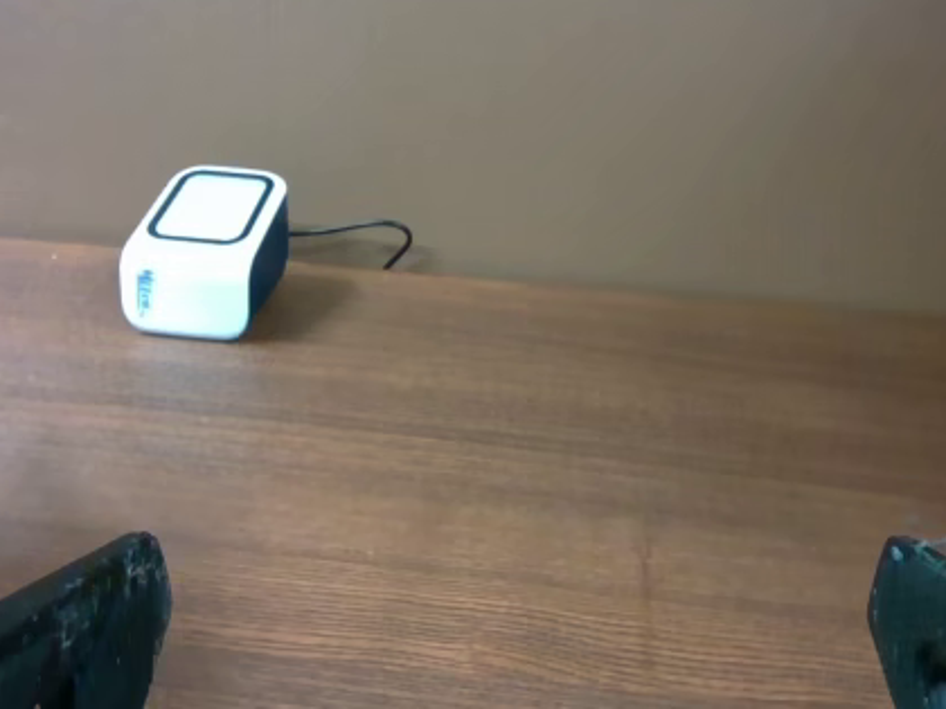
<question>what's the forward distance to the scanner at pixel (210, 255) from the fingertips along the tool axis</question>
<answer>about 15.1 in</answer>
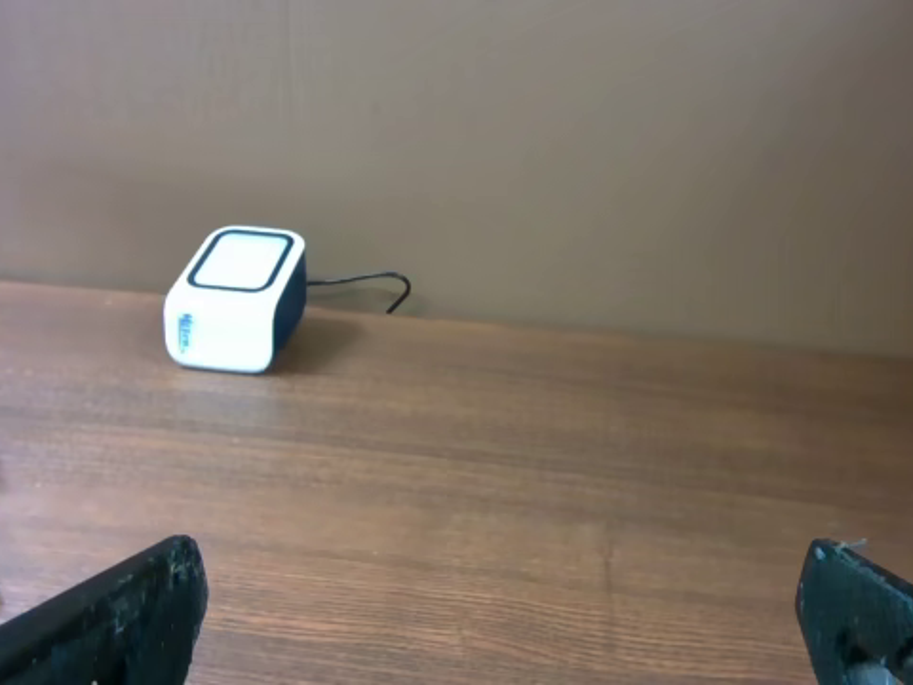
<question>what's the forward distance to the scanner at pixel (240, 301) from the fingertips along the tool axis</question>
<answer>about 15.1 in</answer>
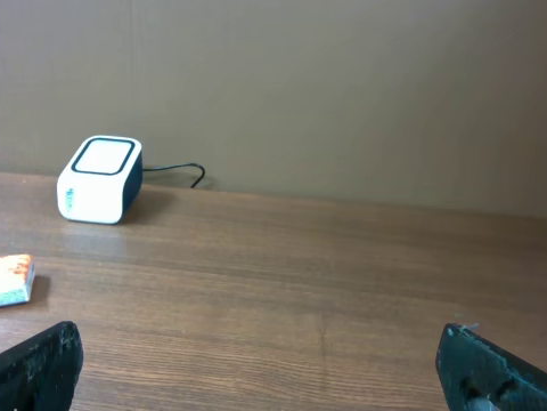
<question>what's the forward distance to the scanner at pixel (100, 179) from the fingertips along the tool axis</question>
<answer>about 15.1 in</answer>
